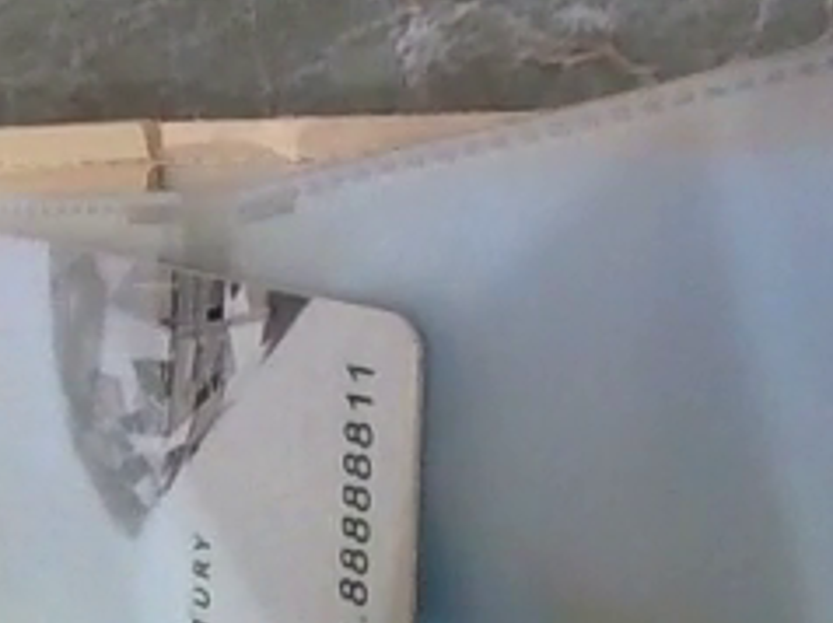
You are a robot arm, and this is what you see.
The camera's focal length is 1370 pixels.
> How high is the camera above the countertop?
3.4 inches
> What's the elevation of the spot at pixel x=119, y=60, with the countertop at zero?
0.0 inches
